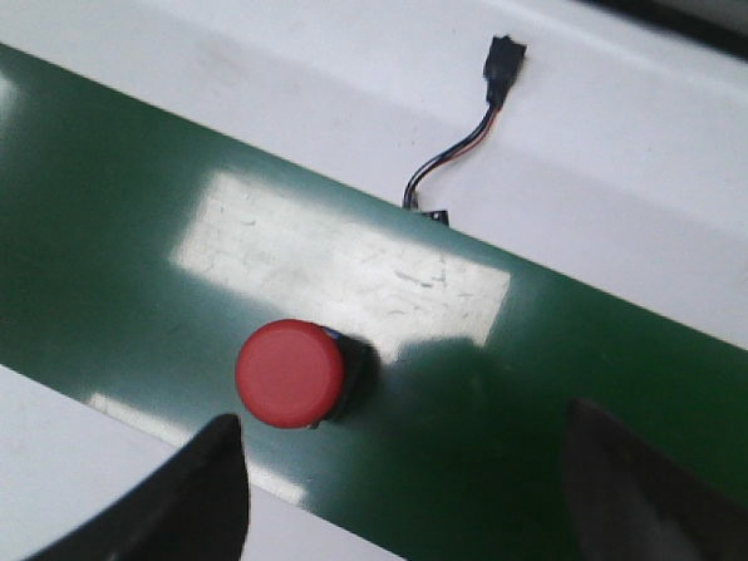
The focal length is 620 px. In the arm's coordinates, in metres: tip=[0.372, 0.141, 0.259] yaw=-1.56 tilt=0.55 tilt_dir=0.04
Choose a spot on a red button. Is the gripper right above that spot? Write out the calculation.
Red button: pixel (289, 373)
Spot straight below the gripper: (418, 427)
Error right in the image ~ -0.036 m
Error up in the image ~ 0.019 m
Image right, in the arm's axes = (cos(yaw), sin(yaw)) = (cos(-1.56), sin(-1.56)) = (0.011, -1.000)
Image up, in the arm's axes = (-sin(yaw), cos(yaw)) = (1.000, 0.011)
Move = error right * image right + error up * image up = -0.036 * (0.011, -1.000) + 0.019 * (1.000, 0.011) = (0.019, 0.036) m
Goal = tip + move = (0.372, 0.141) + (0.019, 0.036) = (0.391, 0.177) m
Length of the move = sqrt(0.019**2 + 0.036**2) = 0.041 m
Lined up (within 0.02 m)? 0.041 >= 0.02, so no
